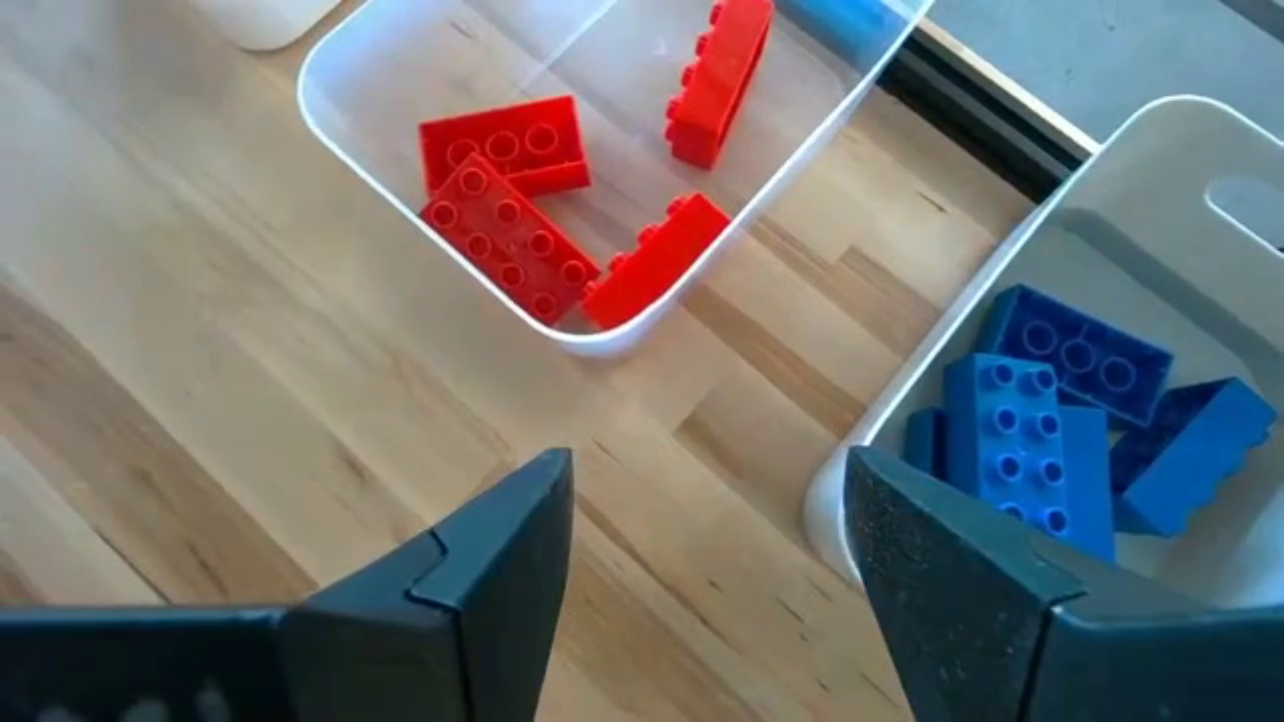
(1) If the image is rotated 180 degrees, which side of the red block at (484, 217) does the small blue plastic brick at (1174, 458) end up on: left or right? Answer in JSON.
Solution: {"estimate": "left"}
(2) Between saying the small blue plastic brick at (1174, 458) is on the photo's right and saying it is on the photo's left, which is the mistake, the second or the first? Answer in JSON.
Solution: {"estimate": "the second"}
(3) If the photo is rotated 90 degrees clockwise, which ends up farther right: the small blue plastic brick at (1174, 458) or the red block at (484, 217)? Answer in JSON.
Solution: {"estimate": "the red block"}
